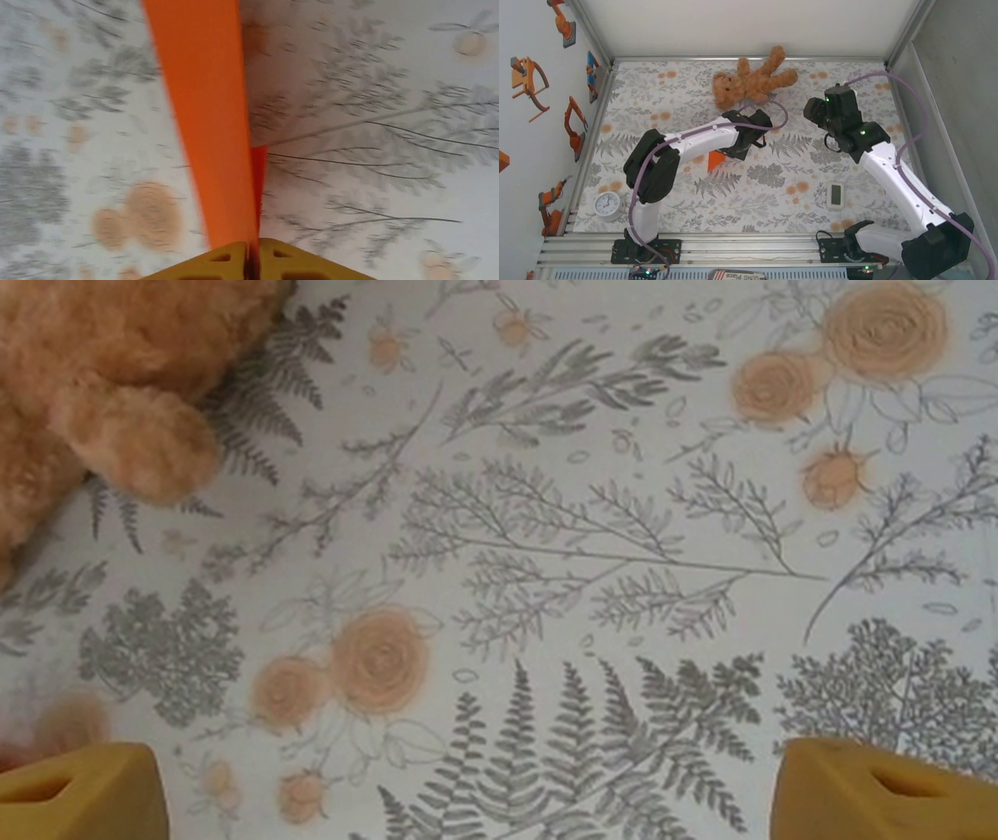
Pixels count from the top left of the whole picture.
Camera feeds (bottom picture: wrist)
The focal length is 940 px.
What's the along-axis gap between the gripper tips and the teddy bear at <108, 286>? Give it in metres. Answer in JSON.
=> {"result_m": 0.289}
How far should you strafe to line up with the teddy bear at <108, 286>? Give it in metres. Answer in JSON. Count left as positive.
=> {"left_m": 0.140}
